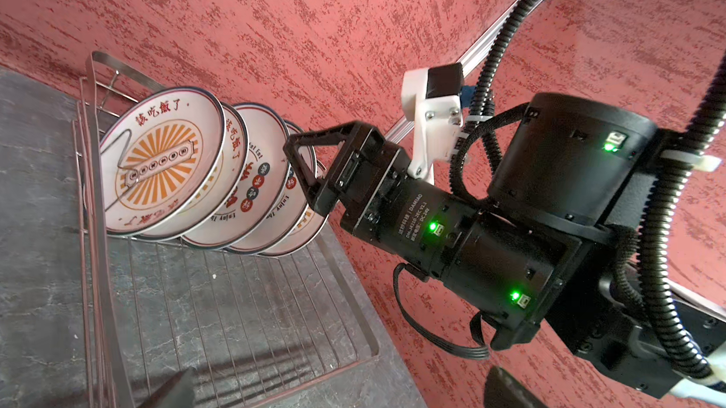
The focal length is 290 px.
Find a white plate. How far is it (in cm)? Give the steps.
Position in the image: (256, 194)
Opposite edges: (219, 248), (274, 111)
Size in the image = sqrt((274 - 219)**2 + (248 - 111)**2) = 148 px
Real size ~ 17.9 cm
Distance = focal length * real size / size in the image = 290 * 17.9 / 148 = 35.1 cm
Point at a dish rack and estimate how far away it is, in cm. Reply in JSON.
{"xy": [262, 321], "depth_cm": 43.1}
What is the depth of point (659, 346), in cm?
14.4
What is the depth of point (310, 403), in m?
0.403
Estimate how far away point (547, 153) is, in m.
0.144
